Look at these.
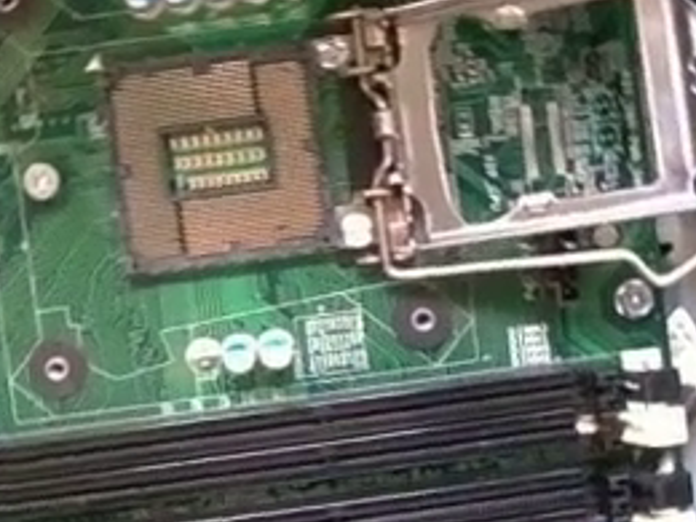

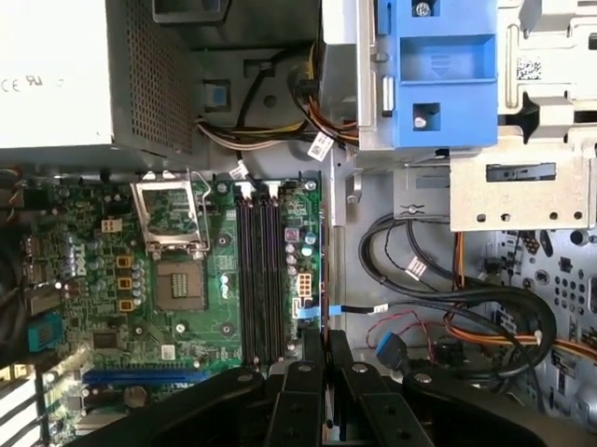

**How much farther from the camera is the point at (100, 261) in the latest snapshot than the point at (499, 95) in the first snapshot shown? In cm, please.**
8.9

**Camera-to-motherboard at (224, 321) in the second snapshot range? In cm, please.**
31.0

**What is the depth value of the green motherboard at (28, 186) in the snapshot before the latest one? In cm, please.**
20.9

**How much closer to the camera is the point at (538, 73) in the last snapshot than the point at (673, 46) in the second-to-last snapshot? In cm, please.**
4.7

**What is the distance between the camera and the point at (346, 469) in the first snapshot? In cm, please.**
21.2

